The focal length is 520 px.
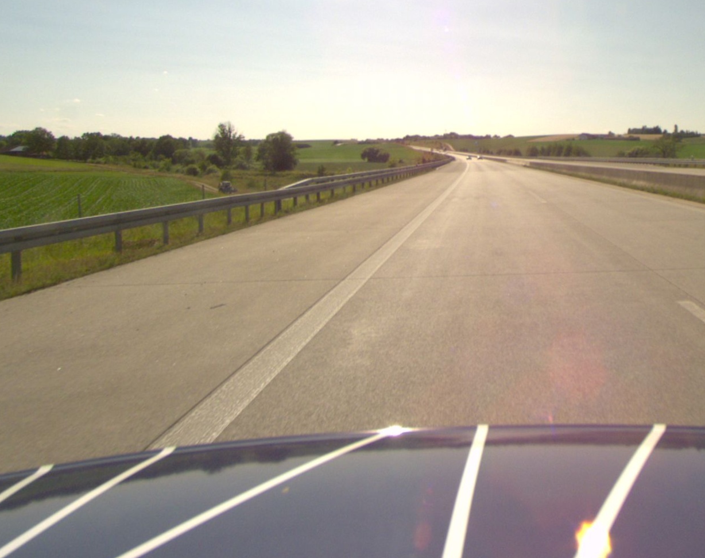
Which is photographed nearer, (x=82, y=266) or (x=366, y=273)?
(x=366, y=273)

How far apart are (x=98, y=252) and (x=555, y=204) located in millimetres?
12143

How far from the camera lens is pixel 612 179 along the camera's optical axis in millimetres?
24327

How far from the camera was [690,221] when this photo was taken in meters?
10.7

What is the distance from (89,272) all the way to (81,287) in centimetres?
54

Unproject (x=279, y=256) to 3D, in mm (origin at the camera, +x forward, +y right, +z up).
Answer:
(10134, -1205, 443)

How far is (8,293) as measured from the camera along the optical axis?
8164 millimetres

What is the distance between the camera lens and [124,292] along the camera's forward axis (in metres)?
8.26

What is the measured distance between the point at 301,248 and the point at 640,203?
35.3 ft

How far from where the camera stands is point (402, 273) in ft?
25.7

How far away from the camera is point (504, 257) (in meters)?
8.41

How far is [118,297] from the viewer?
26.3 feet

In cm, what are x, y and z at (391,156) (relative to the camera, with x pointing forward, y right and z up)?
(7704, 588, 1785)

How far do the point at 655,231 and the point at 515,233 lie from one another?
289 centimetres

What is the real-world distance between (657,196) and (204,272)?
15405 millimetres

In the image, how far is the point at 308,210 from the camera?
1807 centimetres

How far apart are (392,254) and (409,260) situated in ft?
1.91

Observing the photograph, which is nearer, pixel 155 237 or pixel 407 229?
pixel 407 229

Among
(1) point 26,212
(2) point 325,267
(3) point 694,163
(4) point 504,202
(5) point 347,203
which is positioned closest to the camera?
(2) point 325,267

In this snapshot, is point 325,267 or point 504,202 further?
point 504,202

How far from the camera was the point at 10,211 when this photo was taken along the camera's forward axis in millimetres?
77363

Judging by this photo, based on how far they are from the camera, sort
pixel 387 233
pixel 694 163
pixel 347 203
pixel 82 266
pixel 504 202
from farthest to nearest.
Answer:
pixel 694 163 > pixel 347 203 > pixel 504 202 > pixel 387 233 > pixel 82 266

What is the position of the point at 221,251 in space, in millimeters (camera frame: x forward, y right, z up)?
(10994, -2336, 576)
